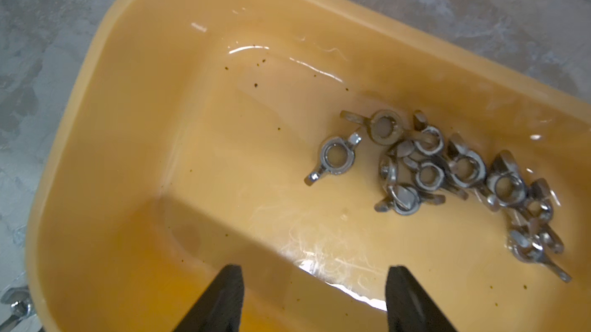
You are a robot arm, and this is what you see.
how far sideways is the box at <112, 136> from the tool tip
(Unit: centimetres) 10 cm left
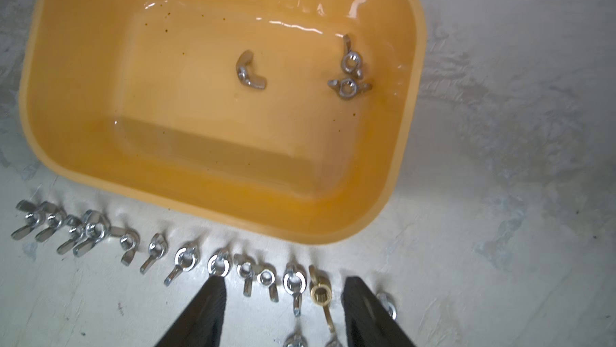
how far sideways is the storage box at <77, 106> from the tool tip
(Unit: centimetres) 16 cm left
